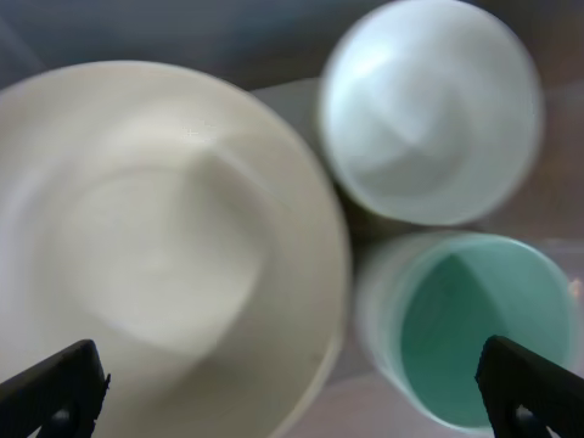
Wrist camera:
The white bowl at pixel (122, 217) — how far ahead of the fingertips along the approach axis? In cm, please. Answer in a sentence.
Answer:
Along the gripper's pointing direction, the white bowl at pixel (122, 217) lies ahead of the fingertips by 13.4 cm.
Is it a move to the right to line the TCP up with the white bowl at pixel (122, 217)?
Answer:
no
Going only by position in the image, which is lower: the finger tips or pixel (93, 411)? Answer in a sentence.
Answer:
In the image, pixel (93, 411) appears lower than the finger tips.
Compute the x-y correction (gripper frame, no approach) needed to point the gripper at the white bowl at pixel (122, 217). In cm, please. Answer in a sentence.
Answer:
Aligning the claw with the white bowl at pixel (122, 217) in gripper coordinates takes 10.0 cm left and 2.7 cm down.
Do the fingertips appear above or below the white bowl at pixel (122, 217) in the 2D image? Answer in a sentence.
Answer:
In the 2D image, the fingertips are below the white bowl at pixel (122, 217).
